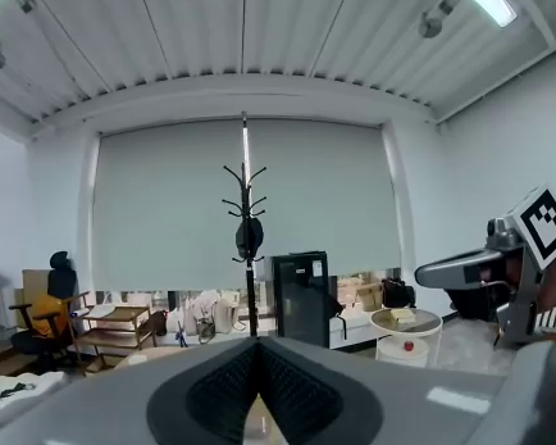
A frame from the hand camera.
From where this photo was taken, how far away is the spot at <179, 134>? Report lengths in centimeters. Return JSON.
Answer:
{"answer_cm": 191.3}
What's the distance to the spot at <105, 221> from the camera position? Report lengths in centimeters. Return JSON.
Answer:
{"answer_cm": 161.0}
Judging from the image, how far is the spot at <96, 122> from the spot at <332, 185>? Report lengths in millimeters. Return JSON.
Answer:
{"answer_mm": 2793}
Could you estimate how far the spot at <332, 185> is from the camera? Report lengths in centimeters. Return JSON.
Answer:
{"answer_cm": 211.8}
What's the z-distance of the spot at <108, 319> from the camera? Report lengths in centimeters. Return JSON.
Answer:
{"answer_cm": 97.8}
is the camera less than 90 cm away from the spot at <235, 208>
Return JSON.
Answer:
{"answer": false}
